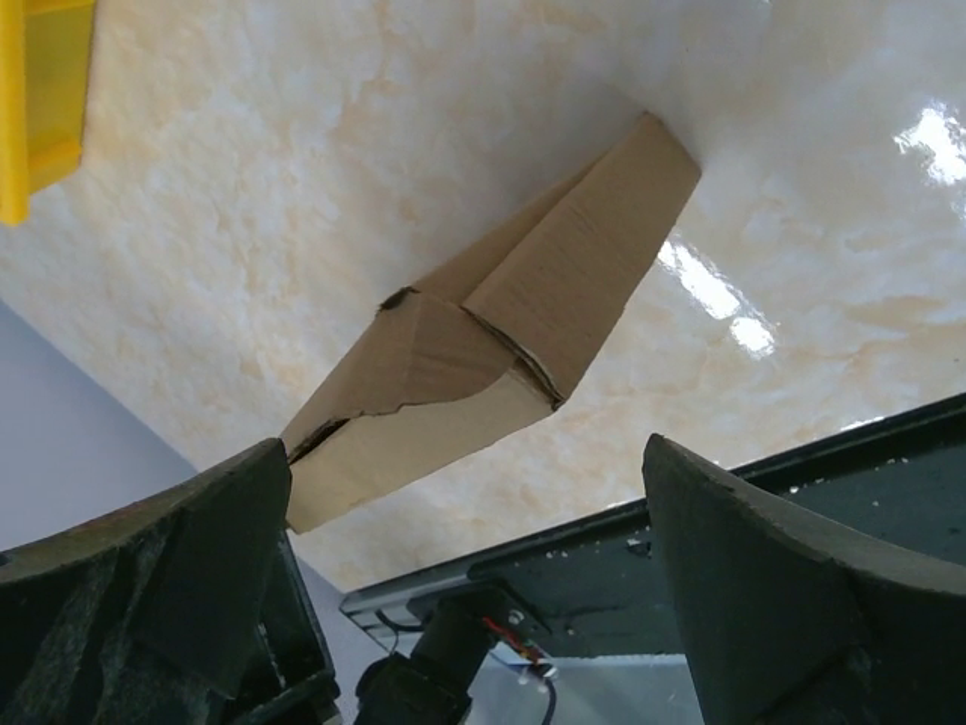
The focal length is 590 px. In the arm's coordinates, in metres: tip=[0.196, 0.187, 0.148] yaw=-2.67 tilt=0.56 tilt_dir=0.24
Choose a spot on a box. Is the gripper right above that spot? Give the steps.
Box: at (498, 333)
Spot straight below the gripper: (480, 432)
Offset right in the picture ≈ 0.002 m
Offset up in the picture ≈ 0.031 m
Picture right, in the arm's axes = (cos(yaw), sin(yaw)) = (cos(-2.67), sin(-2.67)) = (-0.891, -0.454)
Picture up, in the arm's axes = (-sin(yaw), cos(yaw)) = (0.454, -0.891)
Move = offset right * picture right + offset up * picture up = 0.002 * (-0.891, -0.454) + 0.031 * (0.454, -0.891) = (0.012, -0.029) m
New position = tip + move = (0.196, 0.187) + (0.012, -0.029) = (0.208, 0.158) m
Length of the move = sqrt(0.012^2 + (-0.029)^2) = 0.031 m
Lined up (within 0.02 m)? 0.031 >= 0.02, so no
